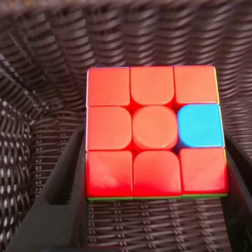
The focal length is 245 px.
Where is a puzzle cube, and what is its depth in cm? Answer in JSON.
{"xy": [155, 131], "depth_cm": 10.7}
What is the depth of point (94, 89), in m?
0.115
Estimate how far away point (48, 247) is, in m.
0.071
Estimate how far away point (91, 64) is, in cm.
16.3
